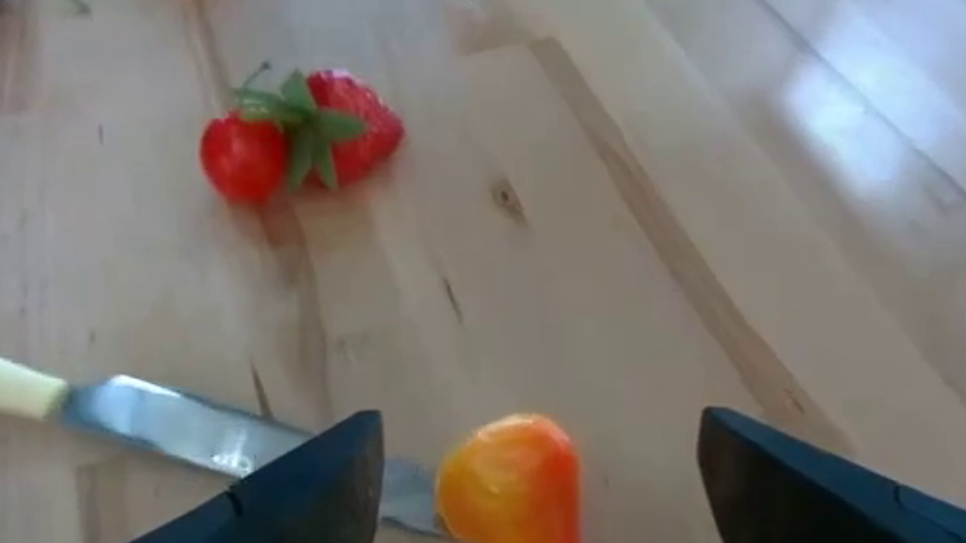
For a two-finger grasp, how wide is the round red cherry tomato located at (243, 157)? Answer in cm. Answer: Looks like 2.4 cm.
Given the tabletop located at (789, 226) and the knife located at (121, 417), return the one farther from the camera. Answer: The tabletop, by depth.
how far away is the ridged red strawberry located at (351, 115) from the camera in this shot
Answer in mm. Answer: It's roughly 169 mm from the lens.
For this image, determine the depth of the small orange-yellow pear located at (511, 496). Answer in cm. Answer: It's 12.4 cm away.
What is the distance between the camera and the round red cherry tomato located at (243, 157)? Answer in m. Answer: It's about 0.170 m away.
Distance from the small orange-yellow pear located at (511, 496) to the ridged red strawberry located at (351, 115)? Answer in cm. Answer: Best guess: 11.1 cm.
